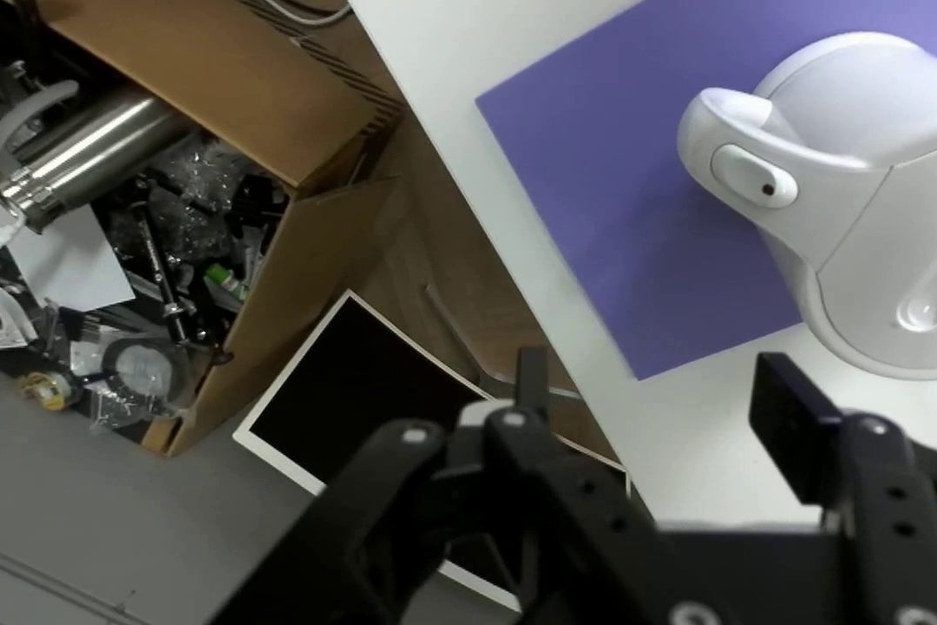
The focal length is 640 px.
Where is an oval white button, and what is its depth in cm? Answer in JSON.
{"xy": [748, 177], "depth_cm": 26.6}
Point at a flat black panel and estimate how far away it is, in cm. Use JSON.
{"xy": [363, 409], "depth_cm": 111.5}
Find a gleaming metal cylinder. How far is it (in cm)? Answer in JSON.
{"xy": [101, 147], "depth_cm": 74.9}
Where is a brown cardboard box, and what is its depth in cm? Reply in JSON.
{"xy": [300, 287], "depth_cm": 98.7}
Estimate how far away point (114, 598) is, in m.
0.857
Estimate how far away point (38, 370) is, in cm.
95.3
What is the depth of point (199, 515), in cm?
98.9
